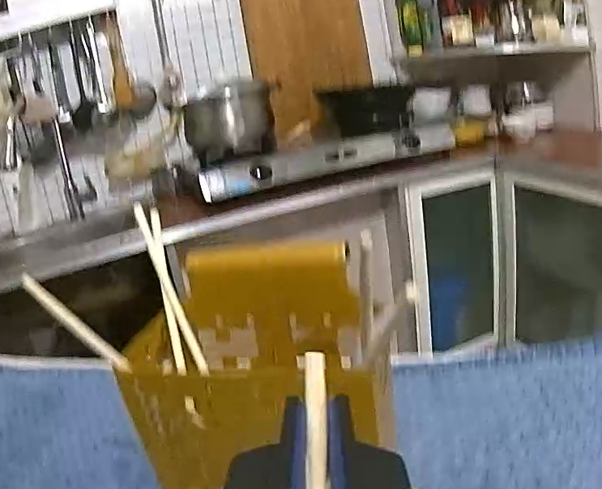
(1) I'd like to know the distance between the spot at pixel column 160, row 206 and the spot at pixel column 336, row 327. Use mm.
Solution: 1111 millimeters
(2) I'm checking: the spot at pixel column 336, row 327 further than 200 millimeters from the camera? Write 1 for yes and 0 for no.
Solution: 1
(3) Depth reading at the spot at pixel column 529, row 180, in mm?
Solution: 1214 millimeters
